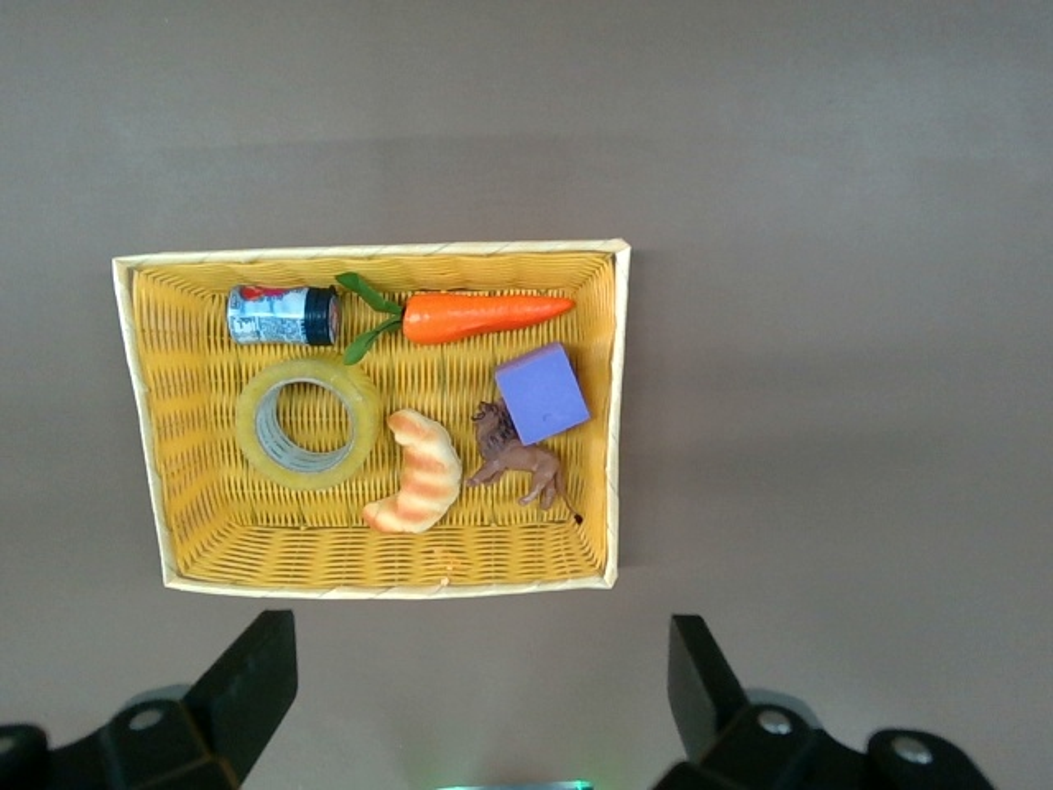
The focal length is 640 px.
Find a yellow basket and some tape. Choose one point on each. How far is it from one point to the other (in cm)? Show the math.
Yellow basket: at (239, 534), depth ≈ 58.7 cm
Tape: at (290, 464), depth ≈ 53.4 cm
Gap in the image plane ≈ 9.7 cm
Depth gap = 58.7 - 53.4 = 5.3 cm
Straight-line distance = √(gap in the image plane² + depth gap²) = √(9.7² + 5.3²) = 11.1 cm
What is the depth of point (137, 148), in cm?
51.8
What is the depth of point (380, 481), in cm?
58.6
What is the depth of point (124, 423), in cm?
56.9
